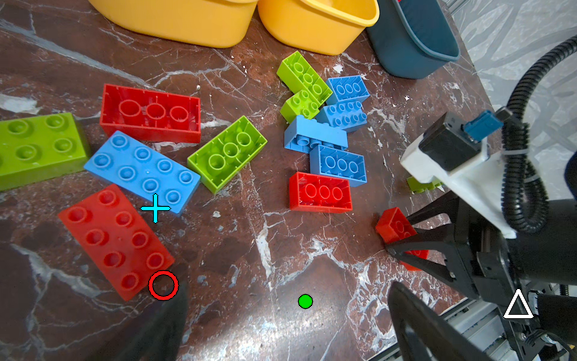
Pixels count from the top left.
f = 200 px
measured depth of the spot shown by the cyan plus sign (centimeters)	15.9
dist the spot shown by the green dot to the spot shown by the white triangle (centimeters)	15.8
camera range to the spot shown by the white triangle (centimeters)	14.7
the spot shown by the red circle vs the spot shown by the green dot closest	spot shown by the red circle
